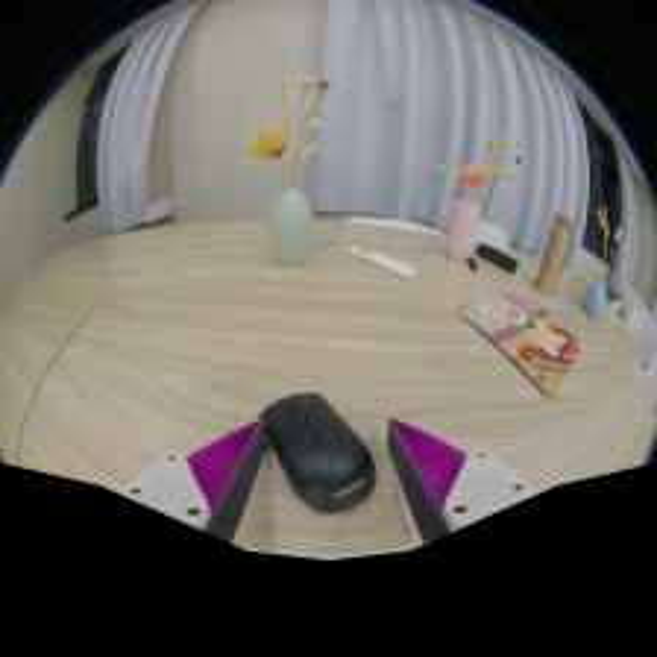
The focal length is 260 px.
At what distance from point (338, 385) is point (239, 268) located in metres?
0.296

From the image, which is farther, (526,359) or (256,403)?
(526,359)

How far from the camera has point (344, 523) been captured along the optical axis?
0.138 metres

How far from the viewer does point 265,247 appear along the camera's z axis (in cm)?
50.2

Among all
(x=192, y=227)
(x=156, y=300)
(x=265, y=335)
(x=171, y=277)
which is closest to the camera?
(x=265, y=335)

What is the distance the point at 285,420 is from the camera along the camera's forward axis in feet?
0.553

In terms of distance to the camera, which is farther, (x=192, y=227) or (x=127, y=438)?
(x=192, y=227)

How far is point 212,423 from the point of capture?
0.193 meters

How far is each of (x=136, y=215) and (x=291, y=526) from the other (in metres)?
1.236

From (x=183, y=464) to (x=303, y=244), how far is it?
37.9cm

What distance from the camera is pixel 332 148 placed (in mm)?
811

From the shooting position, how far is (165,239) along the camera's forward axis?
0.572 m

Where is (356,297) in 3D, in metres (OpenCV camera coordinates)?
(0.039, -0.043, 0.367)

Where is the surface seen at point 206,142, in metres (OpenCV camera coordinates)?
(-0.539, -0.817, 0.803)

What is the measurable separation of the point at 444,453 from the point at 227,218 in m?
1.221

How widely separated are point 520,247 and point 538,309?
0.950 meters

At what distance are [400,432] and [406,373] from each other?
0.421 ft

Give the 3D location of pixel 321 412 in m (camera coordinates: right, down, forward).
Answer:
(-0.005, 0.059, 0.173)

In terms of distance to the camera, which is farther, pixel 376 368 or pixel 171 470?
pixel 376 368

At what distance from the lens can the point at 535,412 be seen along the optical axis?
20.9cm

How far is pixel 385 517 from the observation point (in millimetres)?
141

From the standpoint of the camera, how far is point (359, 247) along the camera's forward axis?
49.9 cm

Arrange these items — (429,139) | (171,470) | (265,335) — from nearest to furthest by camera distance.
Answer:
1. (171,470)
2. (265,335)
3. (429,139)
